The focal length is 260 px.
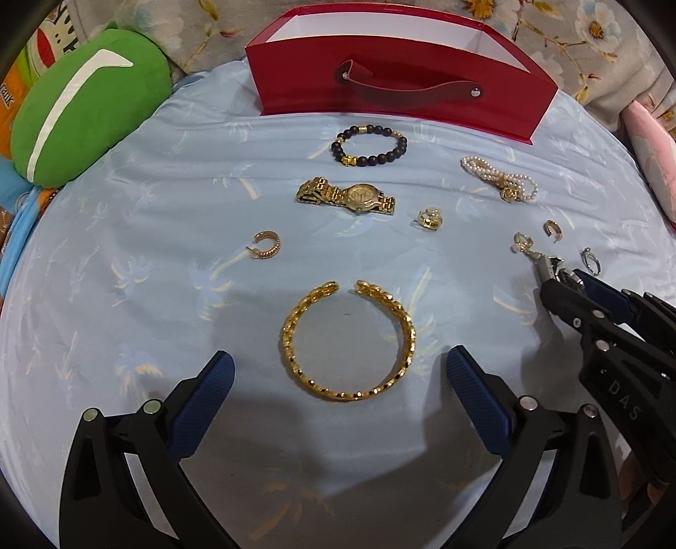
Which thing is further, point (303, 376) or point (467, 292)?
point (467, 292)

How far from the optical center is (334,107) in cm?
23.6

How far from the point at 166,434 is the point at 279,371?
0.206 feet

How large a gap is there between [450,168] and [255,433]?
222 mm

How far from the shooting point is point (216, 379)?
0.298 feet

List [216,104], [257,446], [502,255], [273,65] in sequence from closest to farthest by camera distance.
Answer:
[257,446], [502,255], [273,65], [216,104]

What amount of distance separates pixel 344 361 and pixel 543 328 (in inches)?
4.64

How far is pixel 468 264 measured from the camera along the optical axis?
0.14 meters

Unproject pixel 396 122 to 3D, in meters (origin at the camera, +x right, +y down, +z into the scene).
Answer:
(0.057, -0.148, 0.219)

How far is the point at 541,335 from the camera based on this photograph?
113 mm

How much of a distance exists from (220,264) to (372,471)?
0.14 m

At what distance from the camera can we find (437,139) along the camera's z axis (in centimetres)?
20.7

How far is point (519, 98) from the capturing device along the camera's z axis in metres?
0.18

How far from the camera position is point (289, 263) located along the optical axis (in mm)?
142

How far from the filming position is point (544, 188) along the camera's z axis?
0.593ft

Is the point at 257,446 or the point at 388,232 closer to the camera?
the point at 257,446

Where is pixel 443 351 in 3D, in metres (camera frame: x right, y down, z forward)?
(0.051, 0.037, 0.114)
